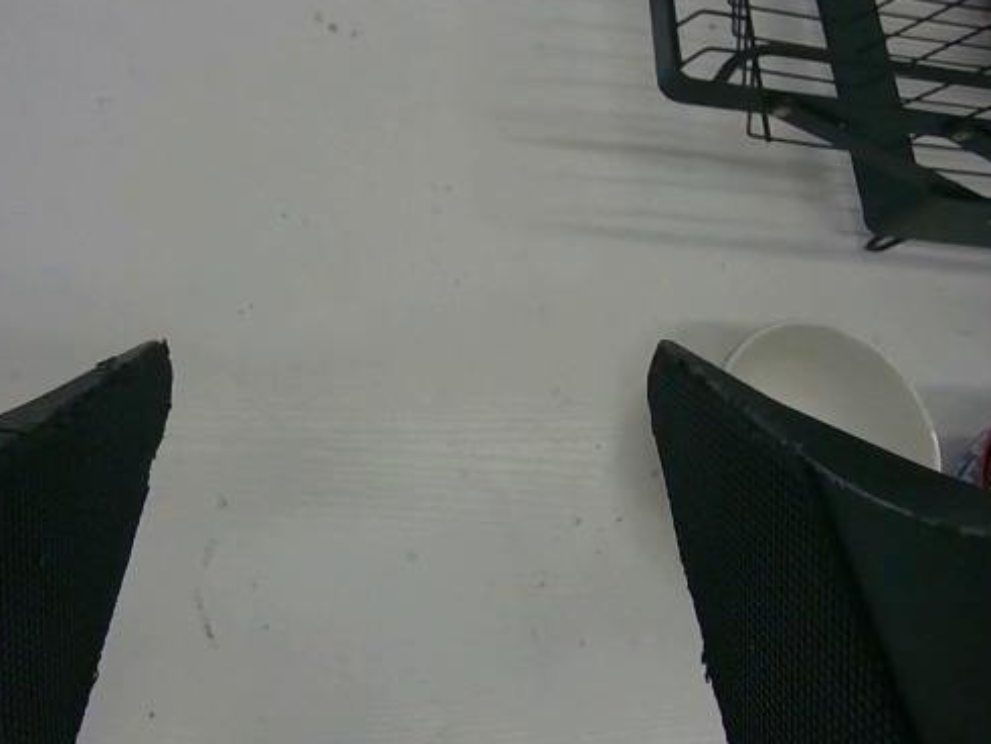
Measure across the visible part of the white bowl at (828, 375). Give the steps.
Real size ≈ 9.6 cm
Edges: (748, 339), (931, 421)
Size in the image = √((931 − 748)² + (421 − 339)²) = 201 px
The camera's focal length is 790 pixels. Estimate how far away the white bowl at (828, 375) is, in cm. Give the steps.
Distance from the camera = focal length × real size ÷ size in the image = 790 × 9.6 ÷ 201 = 37.7 cm
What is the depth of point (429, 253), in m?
0.441
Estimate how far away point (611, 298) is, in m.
0.449
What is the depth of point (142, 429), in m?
0.137
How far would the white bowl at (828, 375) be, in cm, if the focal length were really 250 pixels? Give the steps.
Distance from the camera = focal length × real size ÷ size in the image = 250 × 9.6 ÷ 201 = 11.9 cm
